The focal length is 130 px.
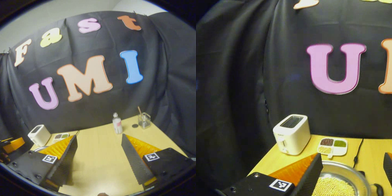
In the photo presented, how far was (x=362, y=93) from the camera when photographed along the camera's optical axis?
1.754 feet

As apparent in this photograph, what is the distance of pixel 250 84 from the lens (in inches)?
30.87

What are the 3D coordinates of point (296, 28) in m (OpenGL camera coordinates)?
(-0.037, 0.461, -0.653)

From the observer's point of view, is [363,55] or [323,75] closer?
[363,55]

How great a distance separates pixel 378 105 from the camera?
1.669 ft

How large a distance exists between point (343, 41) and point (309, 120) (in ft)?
1.791

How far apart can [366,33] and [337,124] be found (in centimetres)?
58.1

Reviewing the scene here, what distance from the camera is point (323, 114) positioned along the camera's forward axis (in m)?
0.688

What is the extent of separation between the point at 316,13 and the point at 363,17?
272 millimetres

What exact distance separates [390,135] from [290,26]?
3.245 ft

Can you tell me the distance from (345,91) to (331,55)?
0.221m

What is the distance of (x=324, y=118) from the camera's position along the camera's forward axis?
69.4 cm

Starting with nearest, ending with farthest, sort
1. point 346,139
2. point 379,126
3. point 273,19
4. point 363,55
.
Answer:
point 363,55, point 379,126, point 346,139, point 273,19

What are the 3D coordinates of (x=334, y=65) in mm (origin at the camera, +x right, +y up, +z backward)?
(192, 186, -575)

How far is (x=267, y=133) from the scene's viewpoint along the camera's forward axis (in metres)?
0.917

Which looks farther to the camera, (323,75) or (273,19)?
(273,19)

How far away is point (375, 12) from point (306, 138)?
873 mm

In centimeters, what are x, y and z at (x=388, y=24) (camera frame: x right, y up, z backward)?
(38.9, 42.3, -36.5)

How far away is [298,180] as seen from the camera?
8.3cm

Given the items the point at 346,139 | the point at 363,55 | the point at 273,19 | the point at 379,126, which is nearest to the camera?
the point at 363,55

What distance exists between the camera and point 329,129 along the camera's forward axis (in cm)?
70.4

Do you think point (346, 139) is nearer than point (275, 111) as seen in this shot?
Yes

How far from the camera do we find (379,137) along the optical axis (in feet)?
1.836
